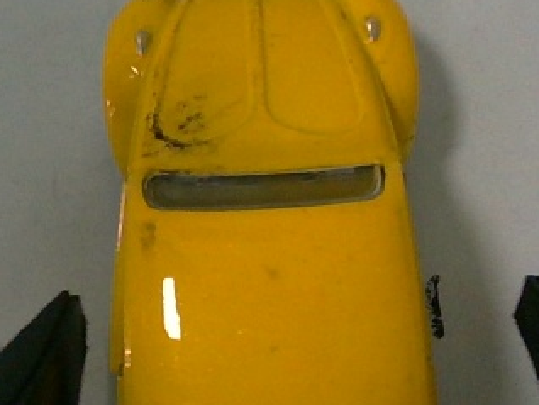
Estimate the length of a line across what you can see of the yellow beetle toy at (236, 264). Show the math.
Real size ≈ 3.8 cm
Endpoints: (114, 267), (418, 260)
Apparent size = √((418 − 114)² + (267 − 260)²) = 304 px
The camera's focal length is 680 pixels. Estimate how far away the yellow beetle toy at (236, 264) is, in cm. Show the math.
Depth = focal length × real size ÷ apparent size = 680 × 3.8 ÷ 304 = 8.5 cm
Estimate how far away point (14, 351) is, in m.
0.084
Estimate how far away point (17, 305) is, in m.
0.111
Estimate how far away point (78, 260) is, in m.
0.113
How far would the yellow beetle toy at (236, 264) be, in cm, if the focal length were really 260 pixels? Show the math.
Depth = focal length × real size ÷ apparent size = 260 × 3.8 ÷ 304 = 3.2 cm
